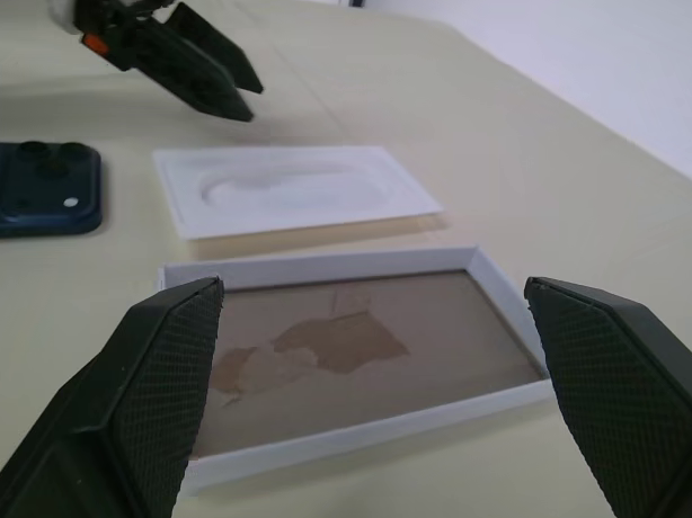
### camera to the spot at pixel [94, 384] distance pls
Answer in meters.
The depth of the spot at pixel [94, 384] is 0.059 meters.

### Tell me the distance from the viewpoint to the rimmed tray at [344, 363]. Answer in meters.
As far as I can tell, the rimmed tray at [344, 363] is 0.202 meters from the camera.

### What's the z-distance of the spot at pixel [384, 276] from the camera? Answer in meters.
Along the camera's viewing axis, the spot at pixel [384, 276] is 0.255 meters out.

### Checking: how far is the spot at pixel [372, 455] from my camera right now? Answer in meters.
The estimated depth of the spot at pixel [372, 455] from the camera is 0.171 meters.

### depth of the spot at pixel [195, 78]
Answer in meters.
The camera's distance to the spot at pixel [195, 78] comes out to 0.282 meters.

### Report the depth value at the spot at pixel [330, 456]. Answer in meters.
In this image, the depth of the spot at pixel [330, 456] is roughly 0.167 meters.

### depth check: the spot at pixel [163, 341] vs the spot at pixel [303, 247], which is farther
Depth comparison of the spot at pixel [163, 341] and the spot at pixel [303, 247]: the farther is the spot at pixel [303, 247].

